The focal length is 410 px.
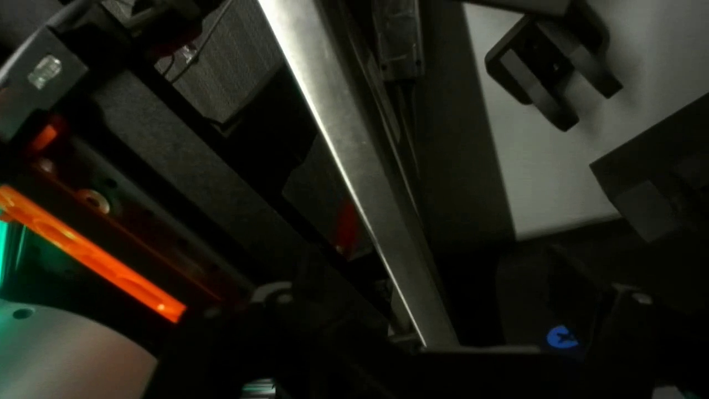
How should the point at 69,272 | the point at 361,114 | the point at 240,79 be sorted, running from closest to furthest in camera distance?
the point at 361,114
the point at 69,272
the point at 240,79

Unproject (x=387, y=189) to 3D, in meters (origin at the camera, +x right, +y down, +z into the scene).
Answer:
(0.012, -0.005, 0.155)

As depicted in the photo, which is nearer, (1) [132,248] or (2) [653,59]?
(2) [653,59]

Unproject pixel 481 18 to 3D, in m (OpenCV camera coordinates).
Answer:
(0.054, -0.079, 0.175)

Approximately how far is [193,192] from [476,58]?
16.8 centimetres

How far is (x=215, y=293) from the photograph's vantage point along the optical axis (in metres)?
0.261

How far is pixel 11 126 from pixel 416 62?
0.573 ft

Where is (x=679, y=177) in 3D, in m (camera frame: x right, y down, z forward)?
(0.138, -0.010, 0.174)

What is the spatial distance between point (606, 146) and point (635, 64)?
41 mm

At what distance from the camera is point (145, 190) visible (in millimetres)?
226

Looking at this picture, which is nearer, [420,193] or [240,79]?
[420,193]

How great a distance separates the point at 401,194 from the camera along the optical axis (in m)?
0.160

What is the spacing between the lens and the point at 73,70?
14.6 cm

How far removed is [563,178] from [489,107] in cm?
6.0

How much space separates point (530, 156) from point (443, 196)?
0.050m

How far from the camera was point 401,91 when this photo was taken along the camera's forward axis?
0.193 metres

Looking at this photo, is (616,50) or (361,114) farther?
(616,50)

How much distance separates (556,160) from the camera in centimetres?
21.3

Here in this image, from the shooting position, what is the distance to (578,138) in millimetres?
204

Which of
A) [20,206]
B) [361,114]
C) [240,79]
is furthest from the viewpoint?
[240,79]

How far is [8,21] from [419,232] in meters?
0.206

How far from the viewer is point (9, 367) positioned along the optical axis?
23.9 cm

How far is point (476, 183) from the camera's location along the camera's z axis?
226mm
